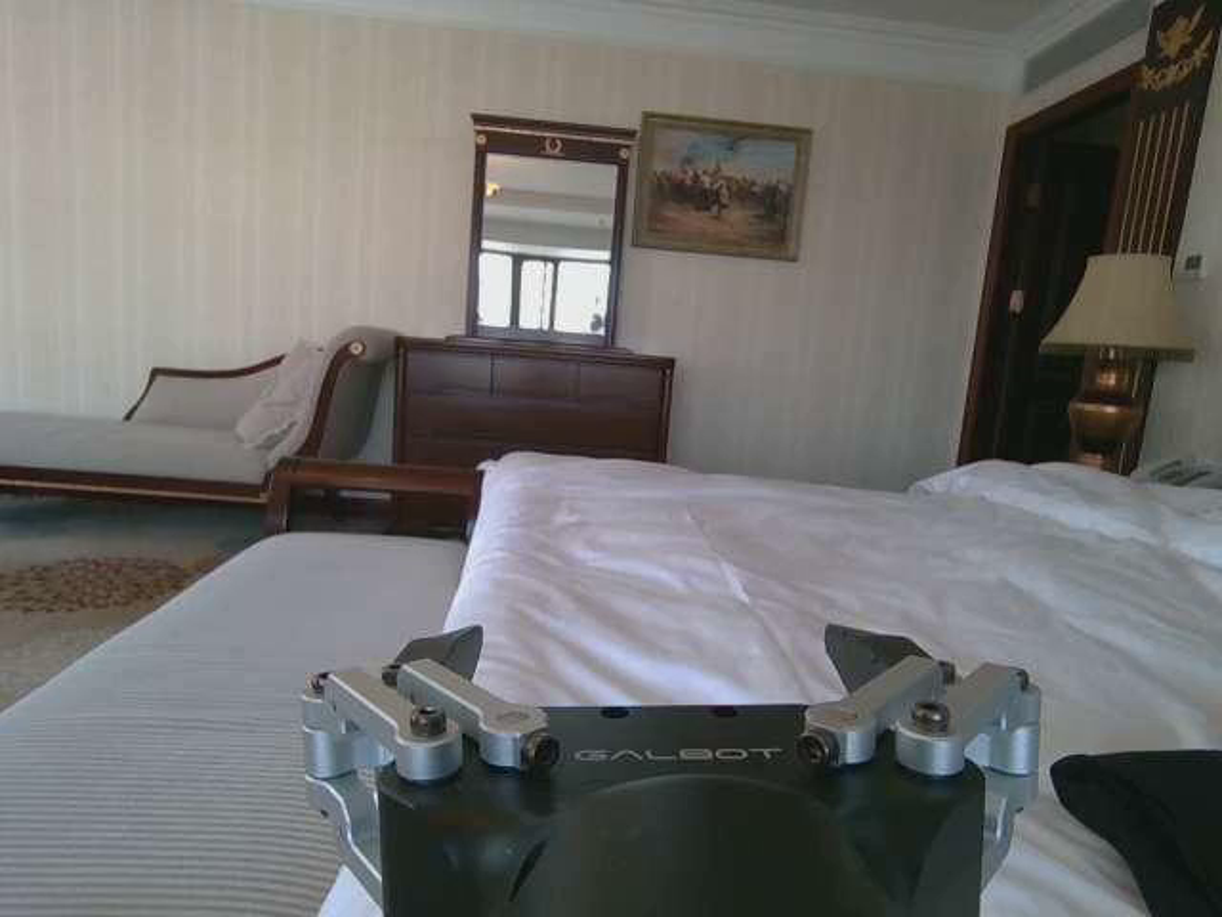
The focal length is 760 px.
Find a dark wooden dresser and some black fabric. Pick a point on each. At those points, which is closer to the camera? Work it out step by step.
Dark wooden dresser: at (478, 400), depth: about 311.0 cm
Black fabric: at (1152, 803), depth: about 41.0 cm
Comparison: 41.0 < 311.0
Closer to the camera: black fabric
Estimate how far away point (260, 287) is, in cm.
343.8
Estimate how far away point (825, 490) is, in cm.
163.8
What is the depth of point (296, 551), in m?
1.432
